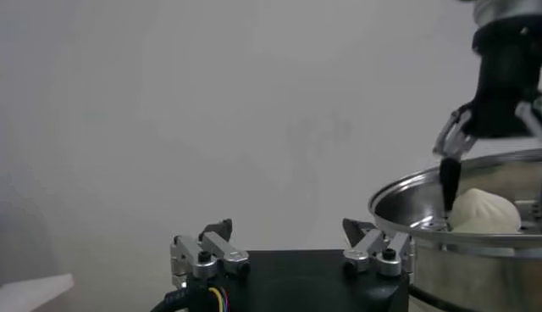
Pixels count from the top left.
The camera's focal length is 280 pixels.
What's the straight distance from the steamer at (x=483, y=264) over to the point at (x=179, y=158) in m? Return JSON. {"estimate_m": 0.561}
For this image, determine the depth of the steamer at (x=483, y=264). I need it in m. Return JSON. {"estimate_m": 0.205}
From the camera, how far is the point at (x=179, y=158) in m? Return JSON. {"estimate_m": 0.623}
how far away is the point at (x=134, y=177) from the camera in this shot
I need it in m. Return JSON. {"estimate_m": 0.626}
